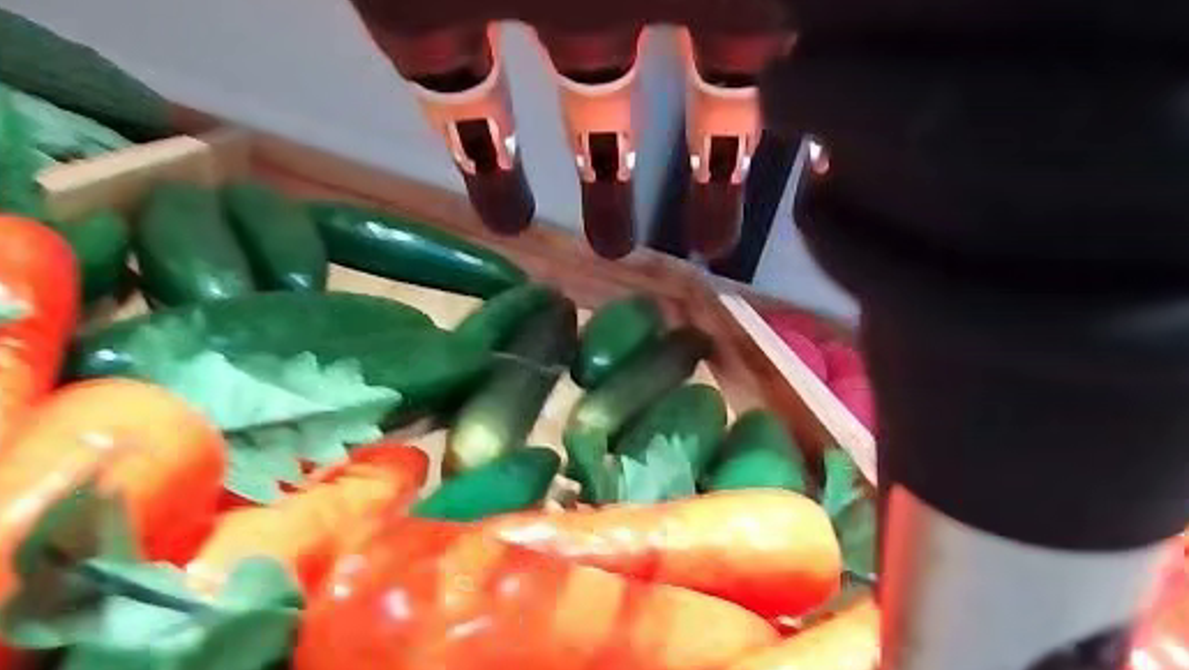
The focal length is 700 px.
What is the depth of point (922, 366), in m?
0.064
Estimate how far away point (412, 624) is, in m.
0.129
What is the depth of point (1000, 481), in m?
0.067
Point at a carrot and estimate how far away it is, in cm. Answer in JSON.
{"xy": [449, 636], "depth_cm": 13.0}
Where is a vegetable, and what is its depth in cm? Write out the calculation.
Position in the image: (368, 239)
Edges: (406, 281), (422, 225)
Size in the image = √((422 − 406)² + (281 − 225)²) = 58 px
Real size ≈ 3.5 cm
Depth = focal length × real size ÷ size in the image = 700 × 3.5 ÷ 58 = 42.2 cm
